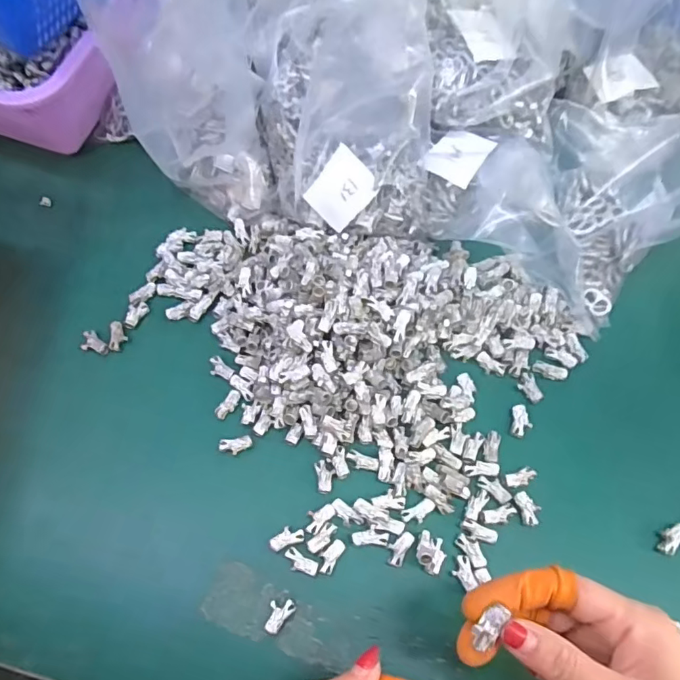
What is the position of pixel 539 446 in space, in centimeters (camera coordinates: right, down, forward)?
(13.4, 7.6, 35.2)

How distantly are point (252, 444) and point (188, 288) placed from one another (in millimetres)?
136

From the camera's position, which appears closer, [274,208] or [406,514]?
[406,514]

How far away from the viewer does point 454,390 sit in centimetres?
36.6

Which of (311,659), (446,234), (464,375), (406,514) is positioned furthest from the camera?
(446,234)

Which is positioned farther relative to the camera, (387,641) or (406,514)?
(406,514)

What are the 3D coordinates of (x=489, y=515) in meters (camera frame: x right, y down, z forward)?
(0.096, 0.116, 0.324)

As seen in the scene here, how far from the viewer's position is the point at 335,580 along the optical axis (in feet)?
0.975

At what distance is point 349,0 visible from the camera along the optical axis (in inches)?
17.11

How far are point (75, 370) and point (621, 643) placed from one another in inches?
14.40

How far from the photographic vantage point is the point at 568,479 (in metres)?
0.340

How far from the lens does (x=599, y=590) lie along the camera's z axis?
0.224 m

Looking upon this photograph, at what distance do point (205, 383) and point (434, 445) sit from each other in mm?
166

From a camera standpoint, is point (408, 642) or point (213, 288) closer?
point (408, 642)

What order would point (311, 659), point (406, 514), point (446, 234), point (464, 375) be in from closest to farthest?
1. point (311, 659)
2. point (406, 514)
3. point (464, 375)
4. point (446, 234)

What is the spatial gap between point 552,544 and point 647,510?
0.072 metres

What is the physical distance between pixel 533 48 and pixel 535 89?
2.7cm

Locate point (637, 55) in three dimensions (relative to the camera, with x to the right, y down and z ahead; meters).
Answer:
(0.252, -0.237, 0.511)

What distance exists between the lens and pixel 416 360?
1.206 ft

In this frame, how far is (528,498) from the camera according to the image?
331 millimetres

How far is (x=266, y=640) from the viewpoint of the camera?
278mm

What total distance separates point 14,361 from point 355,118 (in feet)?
1.066

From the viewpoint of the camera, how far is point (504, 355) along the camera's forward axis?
0.383 meters
